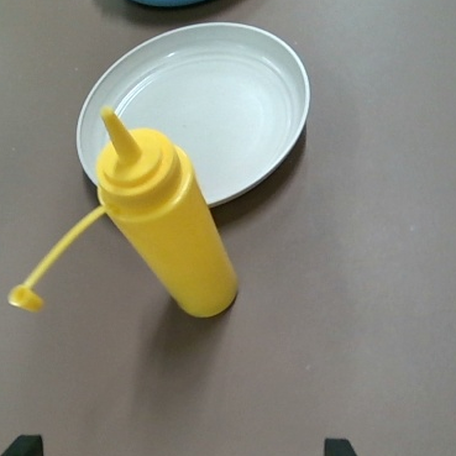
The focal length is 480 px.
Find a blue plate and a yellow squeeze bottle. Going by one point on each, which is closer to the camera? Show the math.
Blue plate: pixel (168, 0), depth ≈ 46.8 cm
Yellow squeeze bottle: pixel (148, 189), depth ≈ 21.3 cm
Compare the depths: 21.3 < 46.8
Closer to the camera: yellow squeeze bottle
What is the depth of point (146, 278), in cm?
36.2
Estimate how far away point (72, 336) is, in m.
0.355
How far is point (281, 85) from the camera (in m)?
0.400
